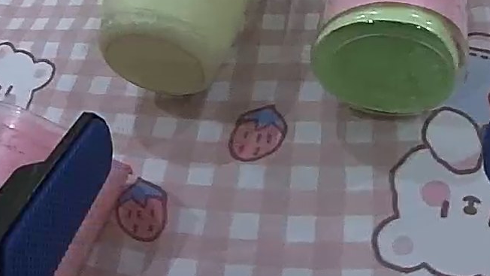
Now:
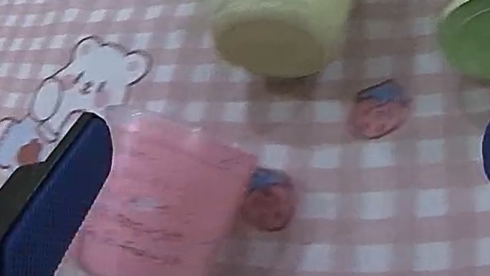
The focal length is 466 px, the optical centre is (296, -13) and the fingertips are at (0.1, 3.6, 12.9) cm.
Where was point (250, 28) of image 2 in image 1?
[132, 41]
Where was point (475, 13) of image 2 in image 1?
[347, 40]
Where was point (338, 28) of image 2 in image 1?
[223, 50]
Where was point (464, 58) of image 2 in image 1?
[338, 86]
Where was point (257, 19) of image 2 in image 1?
[137, 33]
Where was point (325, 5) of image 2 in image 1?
[207, 26]
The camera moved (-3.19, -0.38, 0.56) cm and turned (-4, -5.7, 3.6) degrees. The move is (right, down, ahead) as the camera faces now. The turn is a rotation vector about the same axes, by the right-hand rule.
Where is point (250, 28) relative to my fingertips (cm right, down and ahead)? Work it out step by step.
In image 1: (132, 41)
Lens distortion: too large to triangulate
Depth by eye ≈ 19.9 cm
Right of the camera = (x - centre x) × depth / focal length = (250 - 296) × 19.9 / 466 = -2.0 cm
Down from the camera = (y - centre y) × depth / focal length = (28 - (-13)) × 19.9 / 466 = 1.8 cm
From the fingertips = (right, down, depth) - fingertips = (-2.0, 1.8, 19.9) - (0.1, 3.6, 12.9) = (-2.1, -1.8, 7.0) cm
If I closed now, would that point be between the fingertips? no
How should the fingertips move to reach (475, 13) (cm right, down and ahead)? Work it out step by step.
In image 1: (347, 40)
Lens distortion: too large to triangulate
Depth by eye ≈ 17.6 cm
Right of the camera ≈ 7.1 cm
Down from the camera ≈ 1.0 cm
From the fingertips = (right, down, depth) - fingertips = (7.1, 1.0, 17.6) - (0.1, 3.6, 12.9) = (7.0, -2.6, 4.7) cm
If I closed now, would that point be between the fingertips? no
